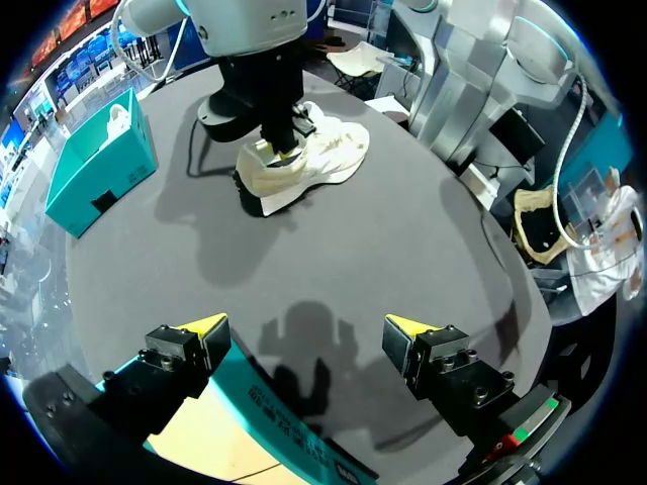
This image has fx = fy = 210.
What is the distance between pixel 374,222 and the teal shoebox at 265,389, measured point to point?
Answer:
They're about 0.317 meters apart.
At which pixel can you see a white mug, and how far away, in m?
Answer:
I can't see the white mug here.
